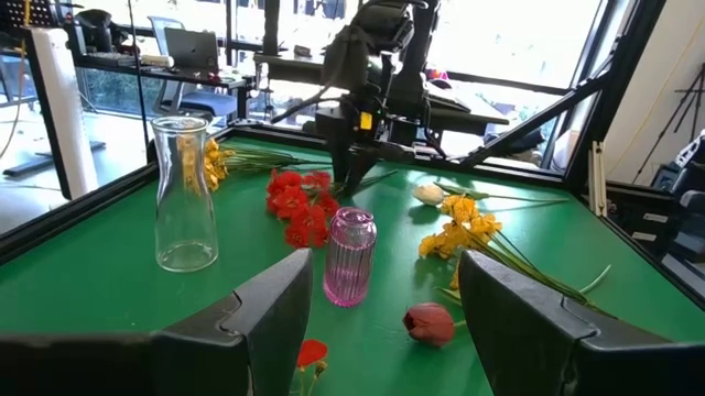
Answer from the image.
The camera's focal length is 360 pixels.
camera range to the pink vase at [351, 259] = 30.4 centimetres.
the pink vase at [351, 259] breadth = 4.2 centimetres.
